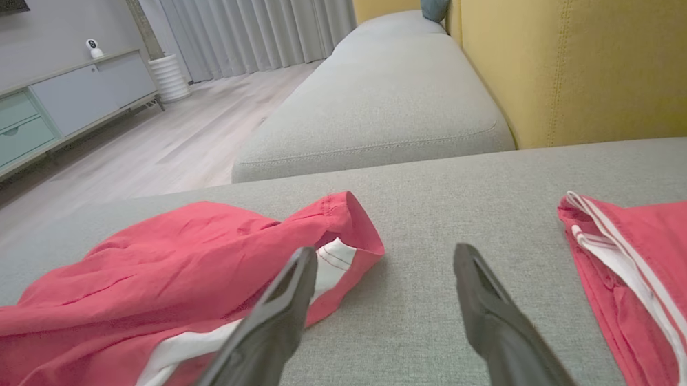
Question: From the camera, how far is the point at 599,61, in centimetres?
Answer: 43.5 centimetres

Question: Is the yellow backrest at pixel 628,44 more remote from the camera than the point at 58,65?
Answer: Nope

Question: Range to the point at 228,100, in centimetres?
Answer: 291.3 centimetres

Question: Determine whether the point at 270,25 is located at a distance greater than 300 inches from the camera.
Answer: Nope

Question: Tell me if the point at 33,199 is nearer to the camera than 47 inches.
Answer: Nope

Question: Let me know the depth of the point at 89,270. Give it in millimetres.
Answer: 283 millimetres

